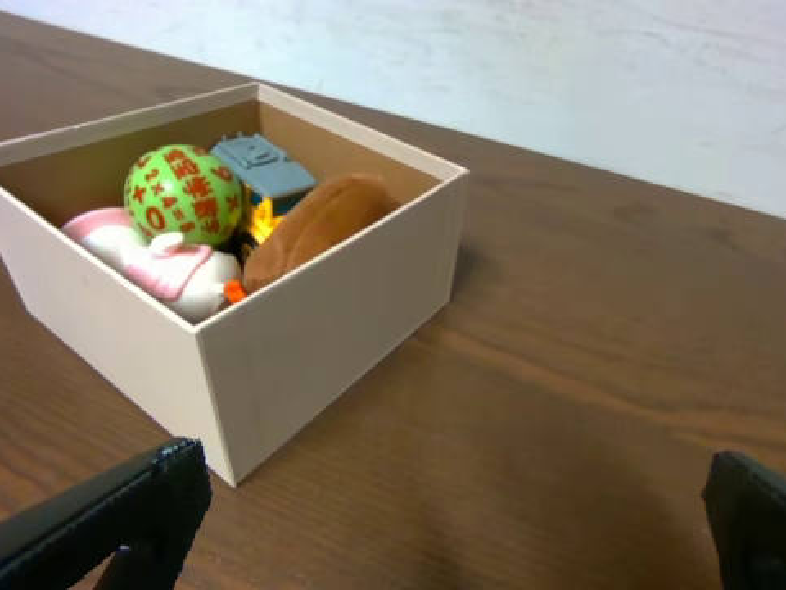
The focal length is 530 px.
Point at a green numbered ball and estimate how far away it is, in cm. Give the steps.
Location: (182, 186)
Opposite edges: (179, 230), (189, 145)
Size in the image = √((189 − 179)² + (230 − 145)²) = 86 px
Physical size ≈ 5.0 cm
Distance = focal length × physical size / size in the image = 530 × 5.0 / 86 = 30.8 cm
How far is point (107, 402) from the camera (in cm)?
27.5
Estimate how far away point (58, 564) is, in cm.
6.3
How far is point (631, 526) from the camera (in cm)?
26.0
